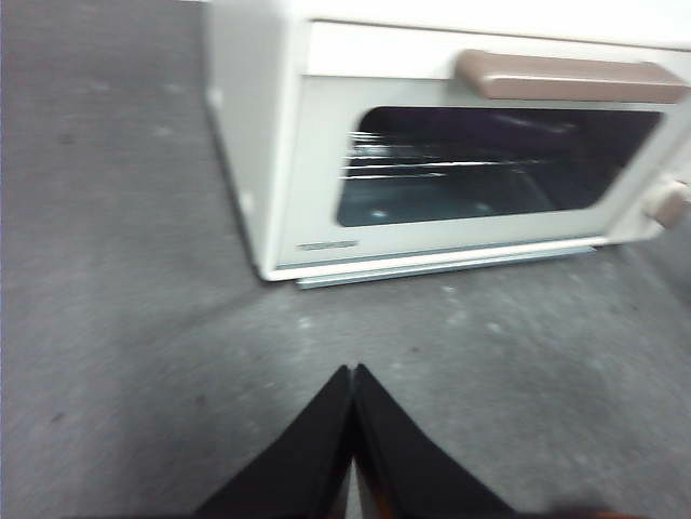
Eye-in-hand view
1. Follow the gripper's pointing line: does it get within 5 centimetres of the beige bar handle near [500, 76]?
No
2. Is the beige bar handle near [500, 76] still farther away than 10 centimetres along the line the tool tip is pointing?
Yes
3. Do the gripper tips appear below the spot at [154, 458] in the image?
No
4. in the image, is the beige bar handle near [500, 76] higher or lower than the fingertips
Higher
